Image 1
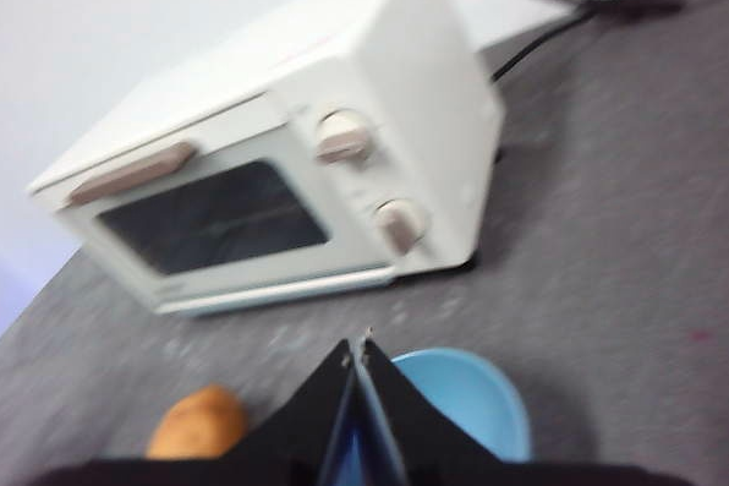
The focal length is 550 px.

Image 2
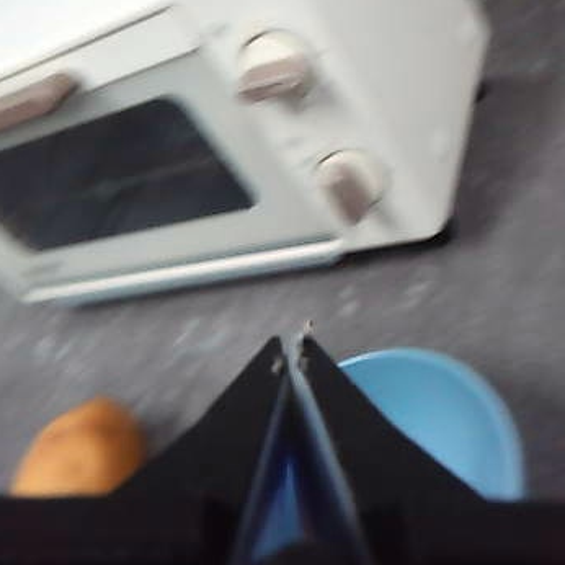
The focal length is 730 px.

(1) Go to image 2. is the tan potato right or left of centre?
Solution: Left.
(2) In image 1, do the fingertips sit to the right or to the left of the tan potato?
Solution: Right.
